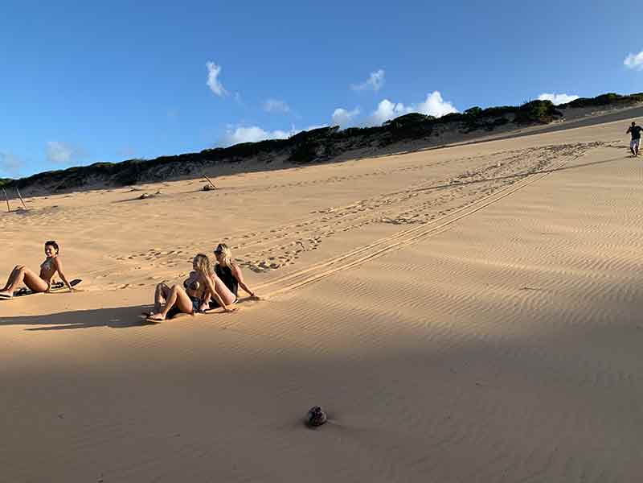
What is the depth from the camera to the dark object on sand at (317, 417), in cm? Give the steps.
Edge pixels: (305, 419), (327, 419)
Actual size across the line of sight ≈ 16.0 cm
Apparent size = 327 - 305 = 22 px
Focal length ≈ 420 px
Depth = focal length × actual size / apparent size = 420 × 16.0 / 22 = 305.5 cm
